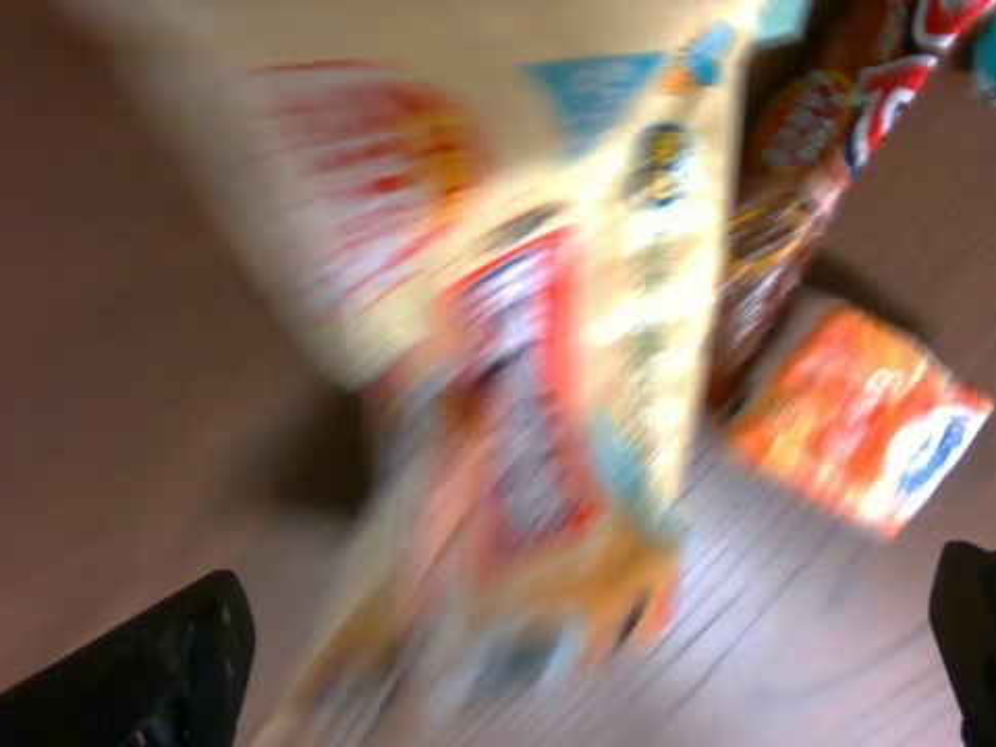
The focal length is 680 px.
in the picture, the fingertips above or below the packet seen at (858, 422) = below
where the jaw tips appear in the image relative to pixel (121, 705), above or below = above
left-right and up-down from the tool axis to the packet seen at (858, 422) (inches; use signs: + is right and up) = +3.1, -0.8
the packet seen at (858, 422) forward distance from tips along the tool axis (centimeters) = 9.5
